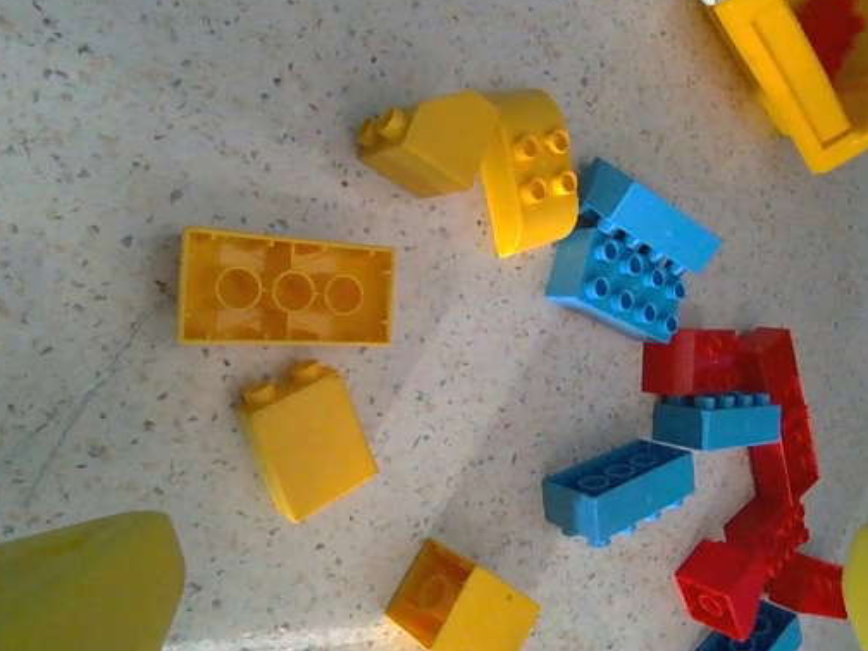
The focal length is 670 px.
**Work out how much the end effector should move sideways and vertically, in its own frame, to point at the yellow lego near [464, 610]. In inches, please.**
It's 0.6 in to the left and 4.8 in down.

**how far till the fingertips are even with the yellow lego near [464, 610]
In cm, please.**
Around 8.7 cm forward.

